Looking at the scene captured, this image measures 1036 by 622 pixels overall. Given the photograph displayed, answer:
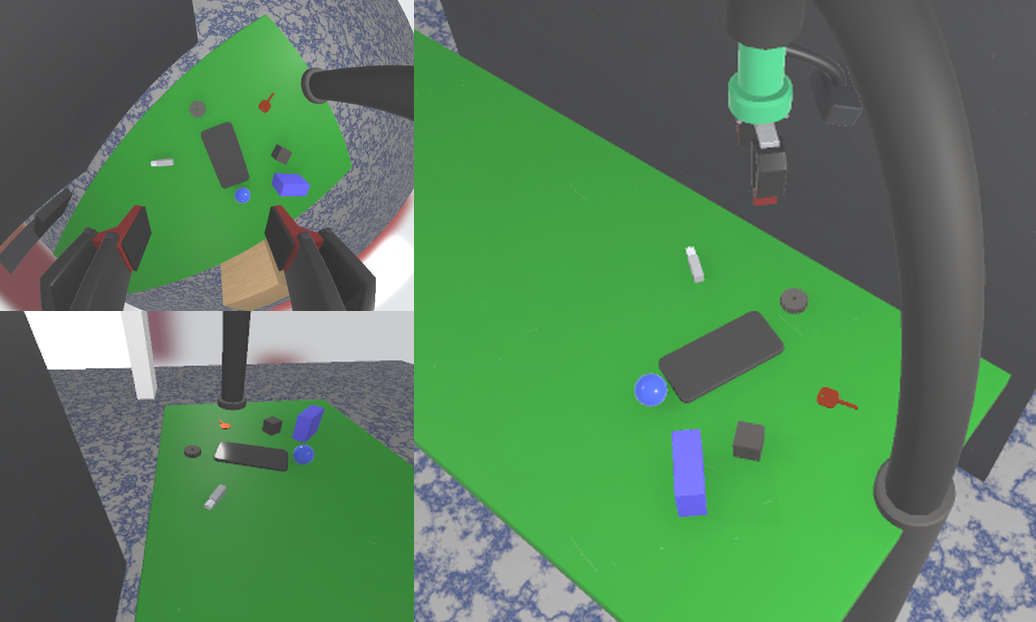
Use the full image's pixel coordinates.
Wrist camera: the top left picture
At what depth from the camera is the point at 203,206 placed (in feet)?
1.393

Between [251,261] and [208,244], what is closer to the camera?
[208,244]

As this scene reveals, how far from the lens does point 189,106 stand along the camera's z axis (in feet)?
1.116

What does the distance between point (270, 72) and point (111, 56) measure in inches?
21.77

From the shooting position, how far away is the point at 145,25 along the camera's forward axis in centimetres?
44.6

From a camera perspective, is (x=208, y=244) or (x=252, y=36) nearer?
(x=252, y=36)

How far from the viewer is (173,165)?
0.385m

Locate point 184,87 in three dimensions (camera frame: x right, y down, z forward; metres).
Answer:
(-0.047, -0.145, 0.326)

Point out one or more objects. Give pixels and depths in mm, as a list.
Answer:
- key (265, 104): 335 mm
- gear (197, 112): 333 mm
- ball (242, 195): 371 mm
- box (290, 184): 335 mm
- cube (281, 154): 343 mm
- plug (162, 163): 368 mm

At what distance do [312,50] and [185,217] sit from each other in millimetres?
1573

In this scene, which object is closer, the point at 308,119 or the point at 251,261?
the point at 308,119

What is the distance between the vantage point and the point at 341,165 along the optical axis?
0.390 meters

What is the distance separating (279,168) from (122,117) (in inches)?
49.13

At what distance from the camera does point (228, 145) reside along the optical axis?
36.0 cm

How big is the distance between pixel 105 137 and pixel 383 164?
3470 millimetres

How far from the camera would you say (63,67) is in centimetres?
29.5

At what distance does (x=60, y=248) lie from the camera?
558mm

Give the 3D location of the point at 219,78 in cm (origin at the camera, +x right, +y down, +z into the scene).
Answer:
(2.7, -16.4, 32.0)
